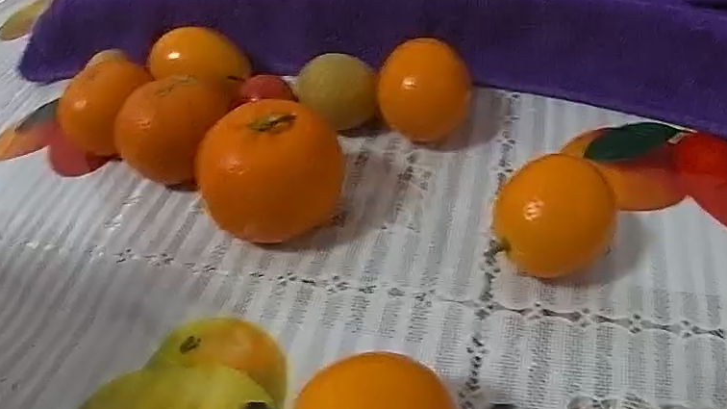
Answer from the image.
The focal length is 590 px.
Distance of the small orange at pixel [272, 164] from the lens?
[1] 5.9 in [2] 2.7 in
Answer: 1
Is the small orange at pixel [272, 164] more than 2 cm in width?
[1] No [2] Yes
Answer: 2
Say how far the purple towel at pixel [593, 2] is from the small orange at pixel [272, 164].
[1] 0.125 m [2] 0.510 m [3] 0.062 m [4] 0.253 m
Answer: 1
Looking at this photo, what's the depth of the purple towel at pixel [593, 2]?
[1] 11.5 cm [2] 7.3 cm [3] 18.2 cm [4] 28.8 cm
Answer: 3
